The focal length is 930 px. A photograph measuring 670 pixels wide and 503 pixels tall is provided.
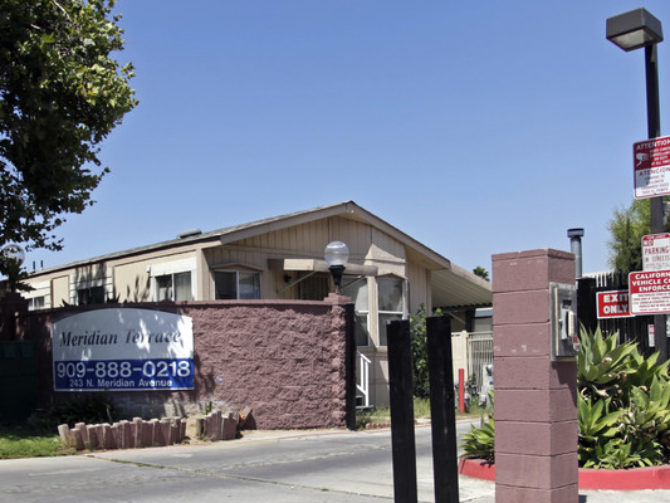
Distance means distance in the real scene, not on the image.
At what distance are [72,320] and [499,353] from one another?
36.2 feet

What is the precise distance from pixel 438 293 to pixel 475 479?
16938 millimetres

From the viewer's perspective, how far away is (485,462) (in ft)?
34.2

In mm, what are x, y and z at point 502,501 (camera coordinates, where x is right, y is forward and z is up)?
(1413, 7735, -2115)

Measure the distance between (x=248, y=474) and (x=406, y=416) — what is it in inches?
189

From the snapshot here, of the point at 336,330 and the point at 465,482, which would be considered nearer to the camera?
the point at 465,482

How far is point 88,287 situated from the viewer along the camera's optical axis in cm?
2402

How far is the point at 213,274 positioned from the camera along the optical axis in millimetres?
20184

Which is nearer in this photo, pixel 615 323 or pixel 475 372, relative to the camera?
pixel 615 323

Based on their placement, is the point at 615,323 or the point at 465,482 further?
the point at 615,323

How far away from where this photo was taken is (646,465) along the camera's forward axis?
9.57 metres

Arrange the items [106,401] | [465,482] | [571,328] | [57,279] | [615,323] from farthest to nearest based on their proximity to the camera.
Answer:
[57,279], [106,401], [615,323], [465,482], [571,328]

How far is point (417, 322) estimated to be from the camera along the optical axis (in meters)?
20.9

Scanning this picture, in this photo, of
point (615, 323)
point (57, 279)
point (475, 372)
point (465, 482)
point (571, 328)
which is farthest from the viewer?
point (57, 279)

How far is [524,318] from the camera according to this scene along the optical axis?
755cm

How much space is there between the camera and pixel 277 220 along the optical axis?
20737 millimetres

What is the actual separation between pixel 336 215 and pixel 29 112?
9004mm

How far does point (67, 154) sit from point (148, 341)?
353cm

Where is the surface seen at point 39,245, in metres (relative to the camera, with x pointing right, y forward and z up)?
(-5.30, 16.62, 0.08)

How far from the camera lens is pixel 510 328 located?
7628 mm

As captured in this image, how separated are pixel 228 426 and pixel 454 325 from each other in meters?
13.7

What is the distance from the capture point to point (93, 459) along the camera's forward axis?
12.4 m

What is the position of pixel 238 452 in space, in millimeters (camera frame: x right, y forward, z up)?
(-1412, 13303, -2927)
